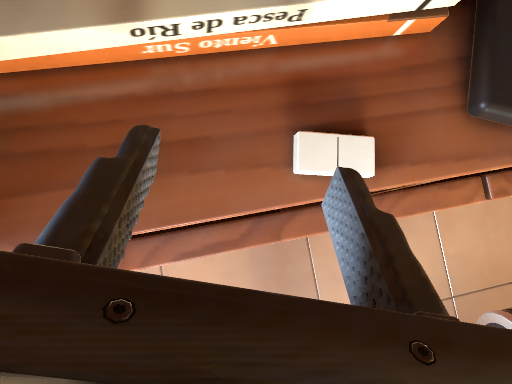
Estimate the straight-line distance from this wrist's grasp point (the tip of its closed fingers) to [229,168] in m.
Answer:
0.06

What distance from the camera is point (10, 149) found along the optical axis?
190 mm

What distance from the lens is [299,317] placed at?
0.06 m

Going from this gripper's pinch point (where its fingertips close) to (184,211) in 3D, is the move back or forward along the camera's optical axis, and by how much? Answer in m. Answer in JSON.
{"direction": "forward", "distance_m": 0.049}

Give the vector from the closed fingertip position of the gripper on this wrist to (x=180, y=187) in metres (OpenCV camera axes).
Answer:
(-0.037, 0.007, 0.051)

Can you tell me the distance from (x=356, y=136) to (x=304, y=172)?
3.7 cm

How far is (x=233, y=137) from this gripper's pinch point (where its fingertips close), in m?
0.06

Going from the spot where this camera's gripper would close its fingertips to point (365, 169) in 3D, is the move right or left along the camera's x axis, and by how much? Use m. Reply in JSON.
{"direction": "right", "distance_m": 0.065}

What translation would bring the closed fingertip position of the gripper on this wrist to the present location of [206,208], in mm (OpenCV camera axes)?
(-23, 18, 52)

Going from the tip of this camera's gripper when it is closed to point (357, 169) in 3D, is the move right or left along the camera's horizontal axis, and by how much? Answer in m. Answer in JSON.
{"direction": "right", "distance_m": 0.061}

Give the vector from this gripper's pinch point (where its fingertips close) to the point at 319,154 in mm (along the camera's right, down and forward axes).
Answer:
(39, -11, 57)

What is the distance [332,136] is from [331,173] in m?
0.02

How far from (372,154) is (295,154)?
1.74 inches

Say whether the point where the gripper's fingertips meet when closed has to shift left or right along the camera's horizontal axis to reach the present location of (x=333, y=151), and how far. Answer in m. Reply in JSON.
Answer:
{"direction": "right", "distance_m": 0.047}

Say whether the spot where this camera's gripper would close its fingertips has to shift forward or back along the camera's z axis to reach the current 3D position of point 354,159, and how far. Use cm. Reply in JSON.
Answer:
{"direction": "forward", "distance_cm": 6.0}

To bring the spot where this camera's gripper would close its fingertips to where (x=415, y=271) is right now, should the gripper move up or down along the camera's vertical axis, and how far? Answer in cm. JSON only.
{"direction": "down", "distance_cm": 3.1}

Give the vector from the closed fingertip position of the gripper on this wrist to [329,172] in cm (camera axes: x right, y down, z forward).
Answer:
(4.5, -0.2, 5.7)

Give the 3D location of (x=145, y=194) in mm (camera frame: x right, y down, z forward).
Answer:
(-38, 1, 131)

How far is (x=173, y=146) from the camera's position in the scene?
20.5 centimetres

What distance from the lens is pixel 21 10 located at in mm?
160
